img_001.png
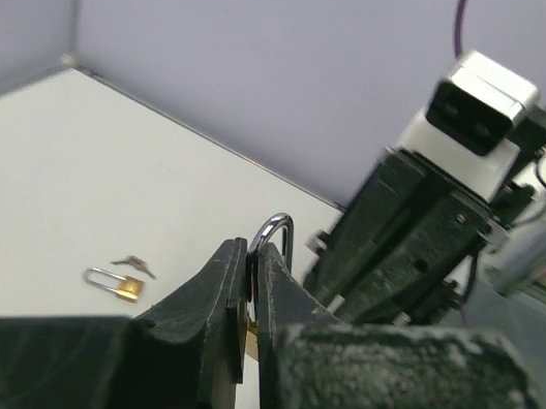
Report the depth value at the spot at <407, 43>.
0.672m

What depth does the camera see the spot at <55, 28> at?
0.786m

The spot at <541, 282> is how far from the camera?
0.937m

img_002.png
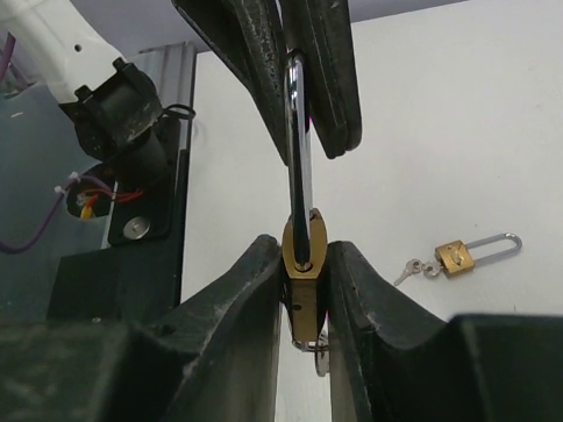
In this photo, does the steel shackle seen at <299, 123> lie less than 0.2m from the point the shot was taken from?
yes

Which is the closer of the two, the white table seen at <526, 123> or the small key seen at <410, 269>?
the small key

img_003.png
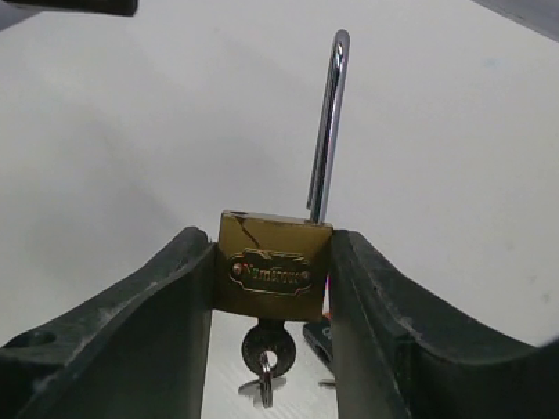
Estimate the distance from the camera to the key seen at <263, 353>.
0.148m

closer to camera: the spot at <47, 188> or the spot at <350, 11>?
the spot at <47, 188>

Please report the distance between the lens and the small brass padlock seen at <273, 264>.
0.140m

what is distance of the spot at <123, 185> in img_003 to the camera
0.478m

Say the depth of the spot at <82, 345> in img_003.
0.071m

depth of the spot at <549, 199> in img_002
0.442m

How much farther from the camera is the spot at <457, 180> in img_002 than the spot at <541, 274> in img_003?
0.079m

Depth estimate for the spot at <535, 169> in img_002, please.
0.467m

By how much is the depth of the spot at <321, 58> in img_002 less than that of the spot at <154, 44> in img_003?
0.496m

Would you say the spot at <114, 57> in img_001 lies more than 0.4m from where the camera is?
yes

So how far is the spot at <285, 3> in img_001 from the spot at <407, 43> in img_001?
0.218m

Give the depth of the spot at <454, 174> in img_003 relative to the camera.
0.460m

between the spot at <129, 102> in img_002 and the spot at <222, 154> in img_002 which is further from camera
the spot at <222, 154> in img_002

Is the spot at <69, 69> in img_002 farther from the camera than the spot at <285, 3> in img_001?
no

